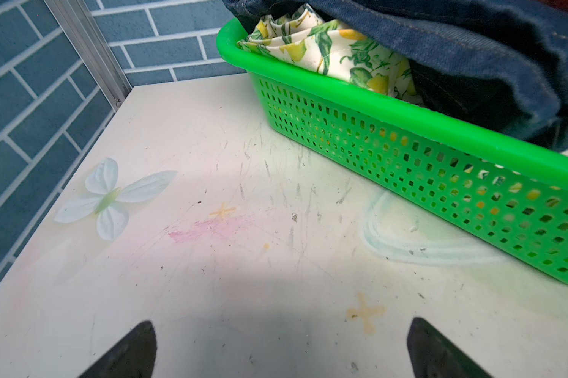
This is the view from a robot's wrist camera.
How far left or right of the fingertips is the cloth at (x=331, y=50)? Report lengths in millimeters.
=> Probably 33 millimeters to the right.
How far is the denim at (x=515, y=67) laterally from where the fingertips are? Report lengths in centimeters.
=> Estimate: 10.0 centimeters to the right.
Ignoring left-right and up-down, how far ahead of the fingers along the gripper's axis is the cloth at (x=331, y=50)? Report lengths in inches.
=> Still 4.2 inches.
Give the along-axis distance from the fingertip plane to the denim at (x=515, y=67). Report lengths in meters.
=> Roughly 0.052 meters ahead of the tips.
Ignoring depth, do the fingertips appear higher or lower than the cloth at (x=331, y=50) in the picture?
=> In the picture, the fingertips appear lower than the cloth at (x=331, y=50).
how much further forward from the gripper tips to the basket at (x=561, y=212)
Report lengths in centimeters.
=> Roughly 4.6 centimeters.
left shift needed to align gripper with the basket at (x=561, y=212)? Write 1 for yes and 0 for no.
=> 0
